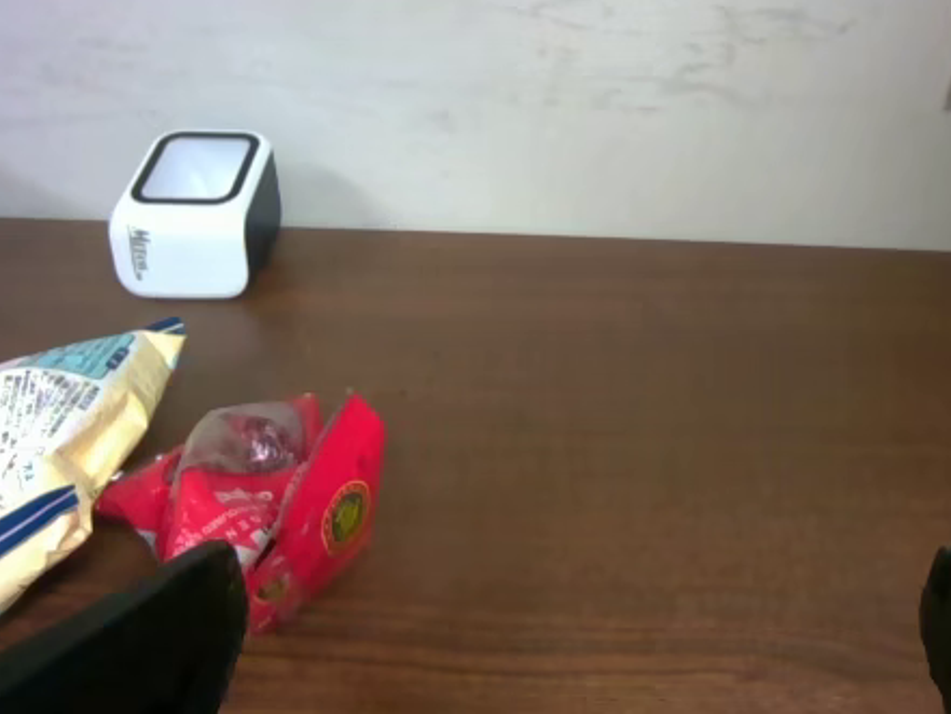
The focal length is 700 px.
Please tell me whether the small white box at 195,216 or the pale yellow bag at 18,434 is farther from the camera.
The small white box.

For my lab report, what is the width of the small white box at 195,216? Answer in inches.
4.6 in.

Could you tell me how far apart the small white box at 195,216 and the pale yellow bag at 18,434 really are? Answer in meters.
0.228 m.

